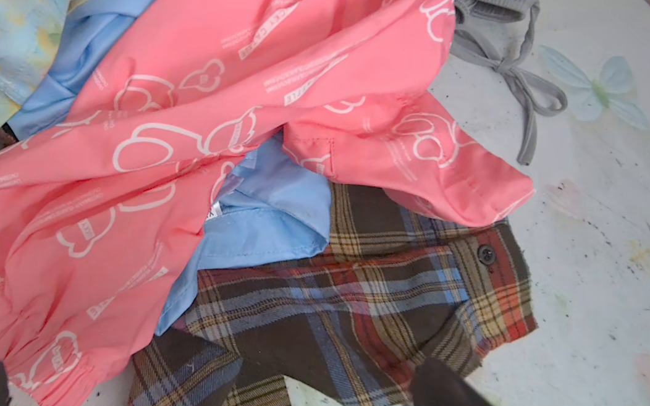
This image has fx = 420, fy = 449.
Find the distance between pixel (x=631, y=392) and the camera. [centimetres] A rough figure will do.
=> ~36 centimetres
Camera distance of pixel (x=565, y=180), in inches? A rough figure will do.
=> ~17 inches
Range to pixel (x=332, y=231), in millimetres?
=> ~311 millimetres
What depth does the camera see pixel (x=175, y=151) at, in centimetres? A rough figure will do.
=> ~17 centimetres
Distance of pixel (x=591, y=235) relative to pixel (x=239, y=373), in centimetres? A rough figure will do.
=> ~31 centimetres
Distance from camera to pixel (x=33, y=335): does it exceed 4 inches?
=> yep
